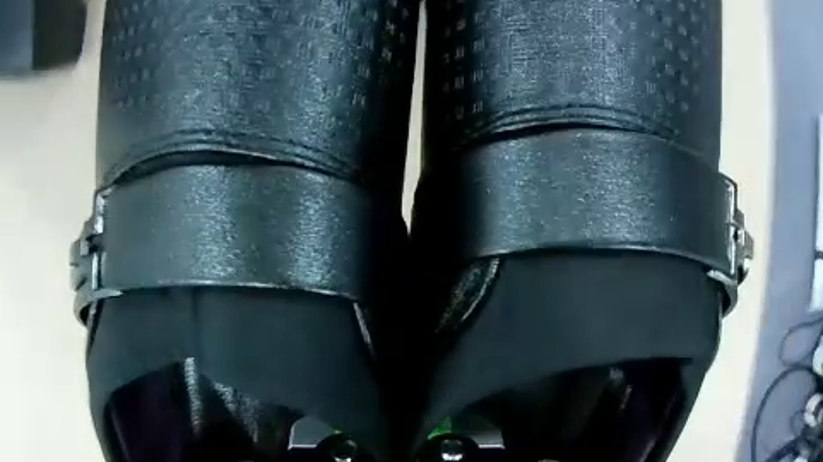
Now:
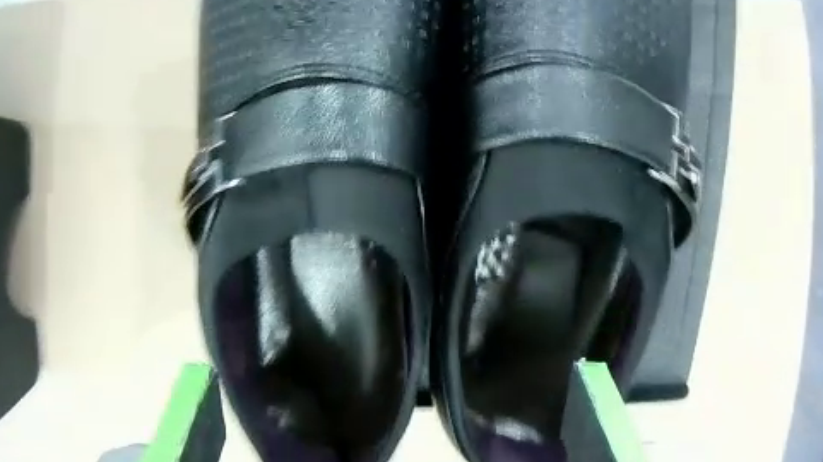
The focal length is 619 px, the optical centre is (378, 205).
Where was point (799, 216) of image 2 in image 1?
out of view
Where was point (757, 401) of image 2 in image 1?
[736, 95]
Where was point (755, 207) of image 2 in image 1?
out of view
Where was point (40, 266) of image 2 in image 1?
out of view
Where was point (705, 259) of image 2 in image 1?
out of view
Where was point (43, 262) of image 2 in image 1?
out of view
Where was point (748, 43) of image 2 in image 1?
out of view
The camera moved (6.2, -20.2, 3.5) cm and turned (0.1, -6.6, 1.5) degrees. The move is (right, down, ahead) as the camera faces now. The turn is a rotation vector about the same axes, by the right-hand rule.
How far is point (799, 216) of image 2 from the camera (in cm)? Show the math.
In image 1: out of view, so can't triangulate
Depth ≈ 30.6 cm
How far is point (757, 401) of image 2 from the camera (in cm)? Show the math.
In image 1: (736, 95)
Lens distortion: too large to triangulate
Depth ≈ 31.2 cm
